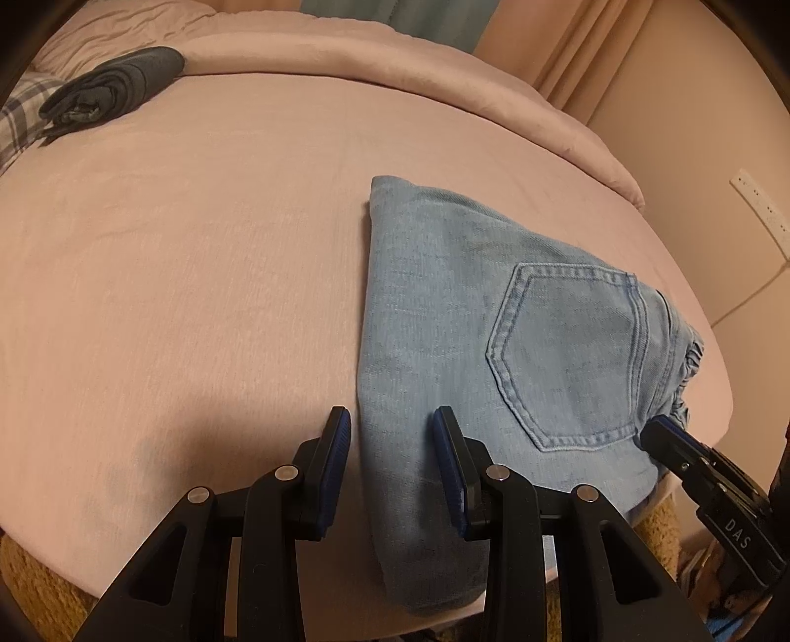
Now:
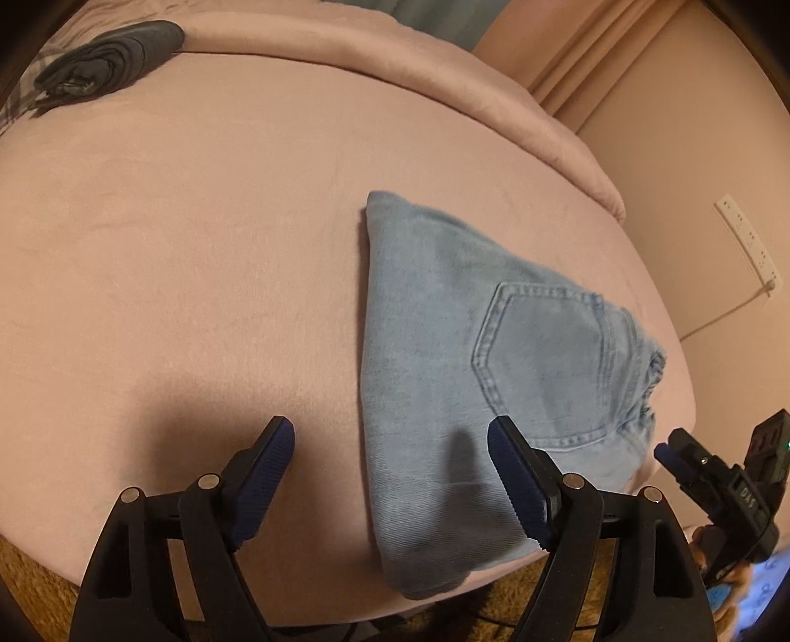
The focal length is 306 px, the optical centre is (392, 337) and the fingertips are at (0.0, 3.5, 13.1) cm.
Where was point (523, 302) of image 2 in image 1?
[545, 285]
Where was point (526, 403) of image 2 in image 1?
[548, 398]
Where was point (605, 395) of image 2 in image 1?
[635, 388]
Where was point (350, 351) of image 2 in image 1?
[350, 349]
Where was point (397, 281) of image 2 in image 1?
[399, 271]
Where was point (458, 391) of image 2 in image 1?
[469, 388]
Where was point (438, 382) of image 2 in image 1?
[445, 380]
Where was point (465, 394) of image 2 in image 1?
[476, 391]
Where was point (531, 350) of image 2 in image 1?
[554, 339]
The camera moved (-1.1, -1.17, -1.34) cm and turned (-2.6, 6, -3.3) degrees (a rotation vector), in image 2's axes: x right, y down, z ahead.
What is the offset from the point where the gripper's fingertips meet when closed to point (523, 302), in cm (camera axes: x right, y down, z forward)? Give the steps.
Same point in image 1: (545, 285)
Lens distortion: too large to triangulate
Estimated depth ≈ 16.4 cm
Right of the camera ≈ 7.5 cm
Down from the camera ≈ -2.0 cm
From the fingertips = (right, down, depth) - fingertips = (7.5, -2.0, 16.4) - (0.0, 3.5, 13.1) = (7.5, -5.5, 3.3) cm
Is that point where the fingertips would close? no
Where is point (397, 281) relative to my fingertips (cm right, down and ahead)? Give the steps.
Same point in image 1: (399, 271)
Lens distortion: small
Without the rotation = (399, 271) rotated by (2.6, -6, 3.3) degrees = (371, 256)
Shift in x = 371 - 397 = -26 px
Pixels from centre = 371 - 392 = -21 px
Depth = (focal length × move right - pixels from centre × move ahead) / shift = (306 × (-1.1) - (-21) × (-1.34)) / (-26) = (-336.6 - 28.14) / (-26) = -364.74 / (-26) = 14.0 cm
Right of the camera = (x - centre x) × depth / focal length = (397 - 392) × 14.0 / 306 = 0.2 cm
Down from the camera = (y - centre y) × depth / focal length = (281 - 337) × 14.0 / 306 = -2.6 cm
From the fingertips = (right, down, depth) - fingertips = (0.2, -2.6, 14.0) - (0.0, 3.5, 13.1) = (0.2, -6.1, 0.9) cm
Is that point where the fingertips would close? no
